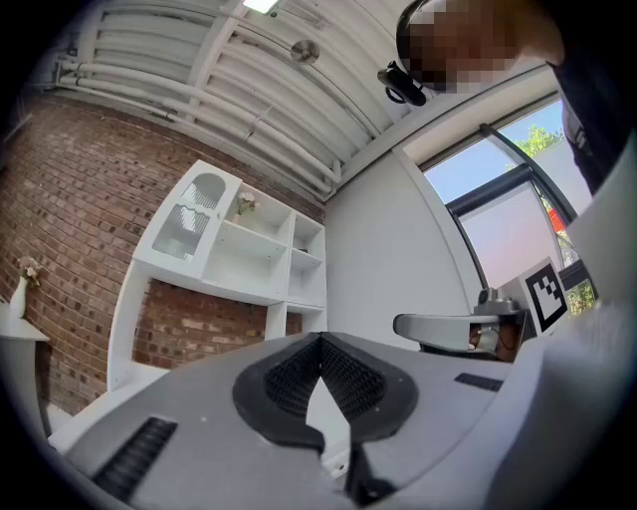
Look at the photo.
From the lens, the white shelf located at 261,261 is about 100.9 centimeters away.
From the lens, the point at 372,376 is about 5.7 centimeters away.
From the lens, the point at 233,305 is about 83.2 centimeters away.
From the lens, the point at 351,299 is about 116.0 centimeters away.
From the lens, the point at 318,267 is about 107.7 centimeters away.
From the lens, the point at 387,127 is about 126.4 centimeters away.
